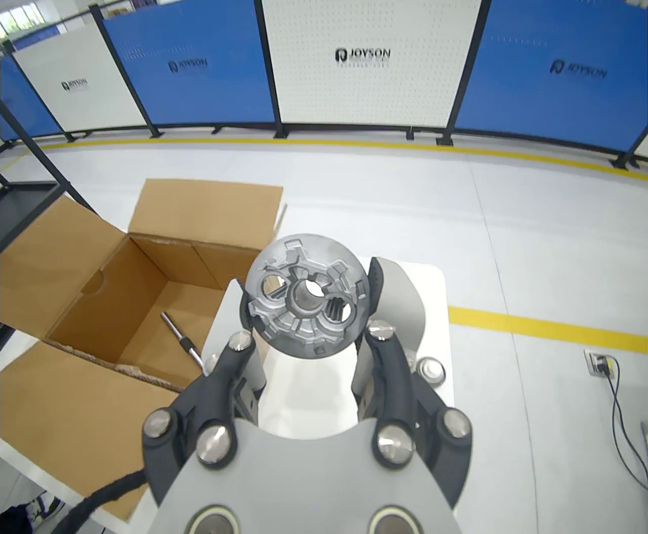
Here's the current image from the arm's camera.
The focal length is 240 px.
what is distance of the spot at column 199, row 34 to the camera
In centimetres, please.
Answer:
182.4 cm
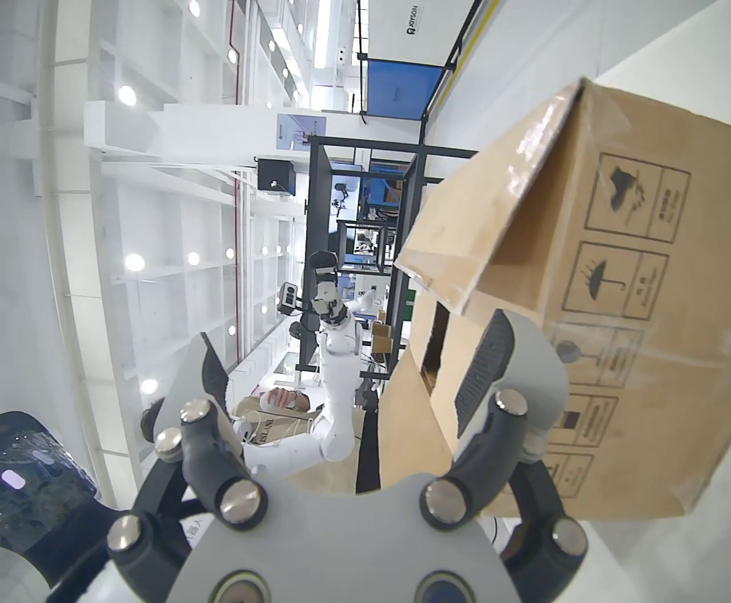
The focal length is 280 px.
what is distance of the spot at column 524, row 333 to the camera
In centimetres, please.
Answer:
8.1 cm
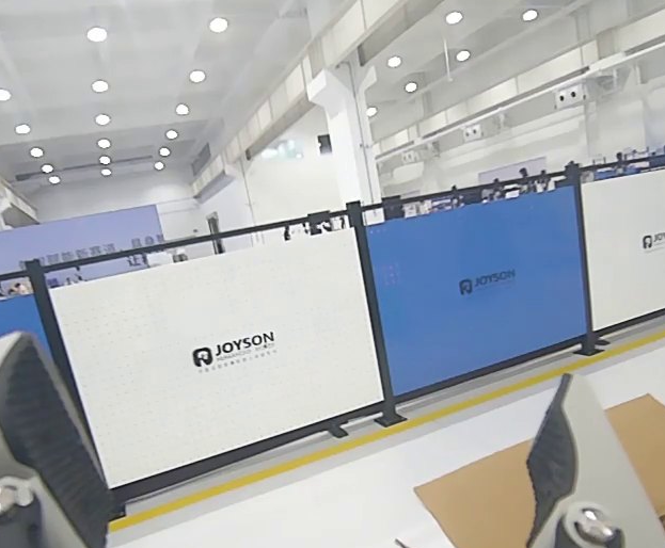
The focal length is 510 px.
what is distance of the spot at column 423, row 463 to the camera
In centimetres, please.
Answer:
217.9 cm
